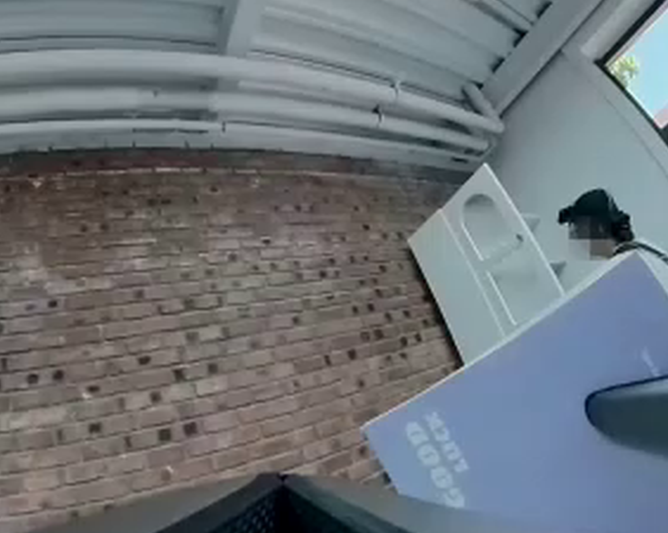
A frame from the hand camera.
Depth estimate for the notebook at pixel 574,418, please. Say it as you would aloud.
twenty centimetres
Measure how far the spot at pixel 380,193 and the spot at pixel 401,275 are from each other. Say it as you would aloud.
fifty-three centimetres
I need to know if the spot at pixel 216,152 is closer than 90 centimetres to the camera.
no
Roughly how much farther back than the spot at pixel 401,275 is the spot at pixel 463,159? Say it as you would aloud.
eighty-nine centimetres
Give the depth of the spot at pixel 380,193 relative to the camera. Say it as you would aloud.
one hundred ninety-eight centimetres
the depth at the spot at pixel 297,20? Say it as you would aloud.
one hundred fifty-five centimetres
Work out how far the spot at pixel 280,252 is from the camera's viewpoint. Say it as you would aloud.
one hundred forty-four centimetres
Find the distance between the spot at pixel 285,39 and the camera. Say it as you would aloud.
one hundred sixty-one centimetres
